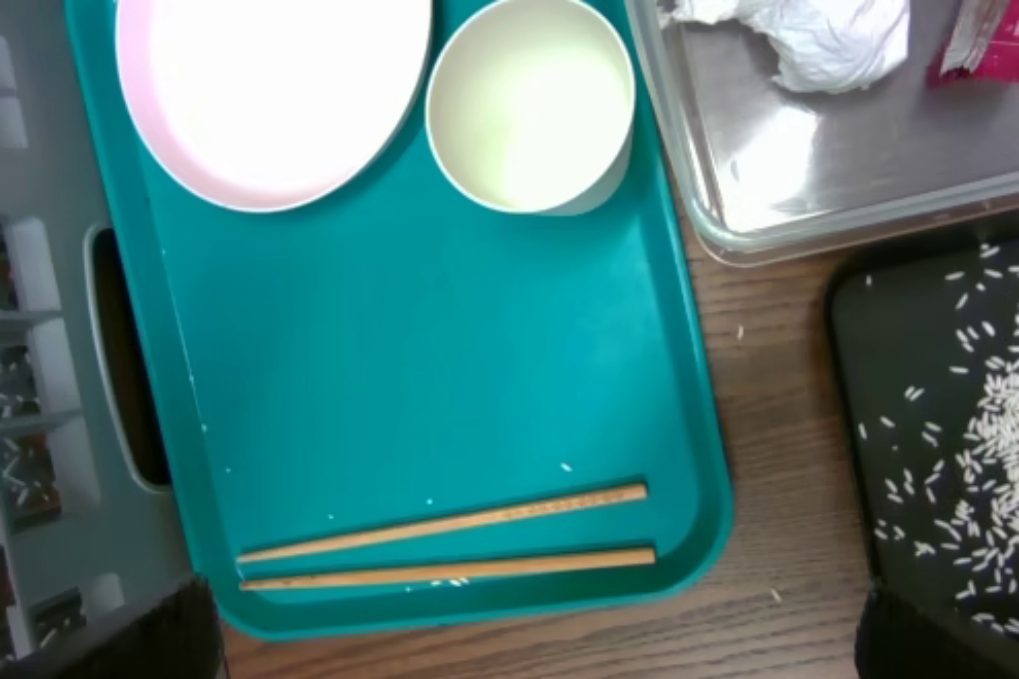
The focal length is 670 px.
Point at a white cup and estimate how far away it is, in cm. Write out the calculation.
Location: (530, 89)
Endpoints: (427, 108), (633, 108)
Size in the image = 633 - 427 = 206 px
Physical size ≈ 7.5 cm
Depth = focal length * physical size / size in the image = 670 * 7.5 / 206 = 24.4 cm
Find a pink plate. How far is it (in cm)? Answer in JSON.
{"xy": [268, 83], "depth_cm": 35.5}
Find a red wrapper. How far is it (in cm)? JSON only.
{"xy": [997, 50], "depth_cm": 22.9}
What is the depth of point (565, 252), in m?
0.323
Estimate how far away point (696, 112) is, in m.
0.300
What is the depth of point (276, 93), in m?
0.354
